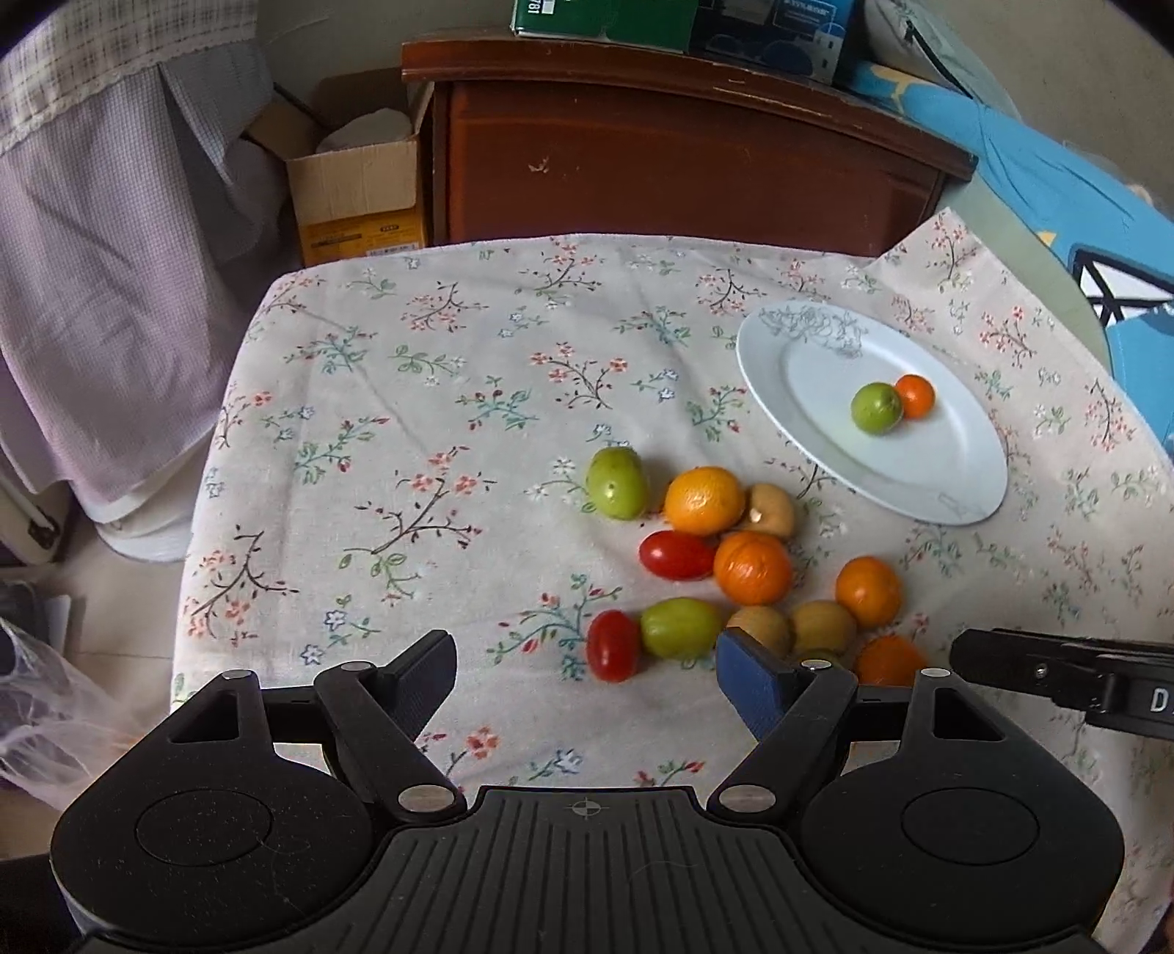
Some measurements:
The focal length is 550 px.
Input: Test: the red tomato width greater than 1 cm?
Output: Yes
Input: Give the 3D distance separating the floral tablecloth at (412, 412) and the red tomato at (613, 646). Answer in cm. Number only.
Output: 16
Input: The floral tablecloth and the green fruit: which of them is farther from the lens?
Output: floral tablecloth
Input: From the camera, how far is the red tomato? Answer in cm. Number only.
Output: 19
